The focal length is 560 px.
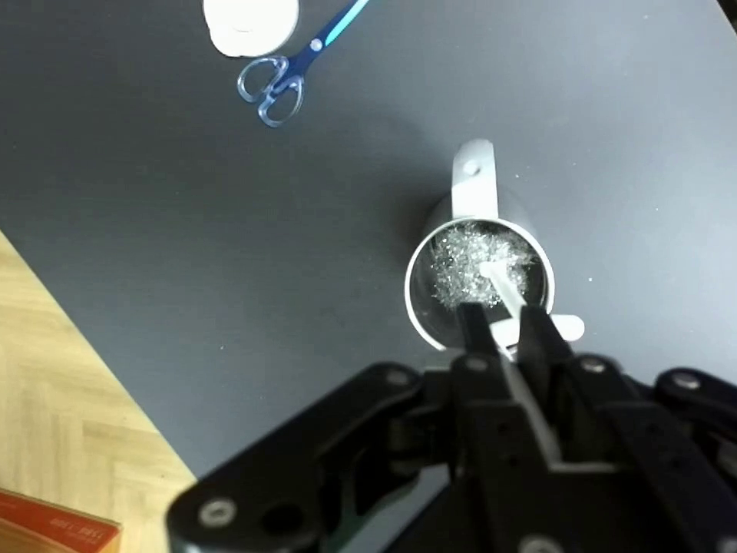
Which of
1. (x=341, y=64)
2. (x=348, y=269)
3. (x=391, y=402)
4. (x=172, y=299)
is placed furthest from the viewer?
(x=172, y=299)

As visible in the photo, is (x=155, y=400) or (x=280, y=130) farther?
(x=155, y=400)

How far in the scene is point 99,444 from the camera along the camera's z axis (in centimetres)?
161.8

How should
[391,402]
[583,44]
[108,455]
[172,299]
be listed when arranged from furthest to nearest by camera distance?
[108,455]
[172,299]
[583,44]
[391,402]

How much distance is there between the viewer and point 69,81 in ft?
1.915

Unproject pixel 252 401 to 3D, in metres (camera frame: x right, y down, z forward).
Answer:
(-0.126, 0.137, 0.628)

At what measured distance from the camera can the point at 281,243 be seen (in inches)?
22.84

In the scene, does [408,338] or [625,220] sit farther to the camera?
[408,338]

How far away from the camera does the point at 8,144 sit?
0.612 meters

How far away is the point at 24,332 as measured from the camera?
5.164 ft

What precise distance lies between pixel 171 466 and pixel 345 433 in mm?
1663

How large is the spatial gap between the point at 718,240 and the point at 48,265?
2.239 ft

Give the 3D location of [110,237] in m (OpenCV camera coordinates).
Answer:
(-0.272, -0.041, 0.614)

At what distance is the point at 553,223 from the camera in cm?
52.5

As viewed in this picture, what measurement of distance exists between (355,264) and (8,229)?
1.258ft

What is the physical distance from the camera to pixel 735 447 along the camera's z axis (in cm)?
10.6

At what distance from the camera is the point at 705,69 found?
1.550 feet

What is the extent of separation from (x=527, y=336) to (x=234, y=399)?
0.526m

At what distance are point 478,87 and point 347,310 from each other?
25.2 centimetres

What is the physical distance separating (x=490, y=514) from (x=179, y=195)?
0.567m

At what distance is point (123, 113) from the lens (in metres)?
0.580

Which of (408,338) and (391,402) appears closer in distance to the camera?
(391,402)

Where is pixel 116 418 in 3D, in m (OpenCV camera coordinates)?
(-0.687, 0.388, 1.586)
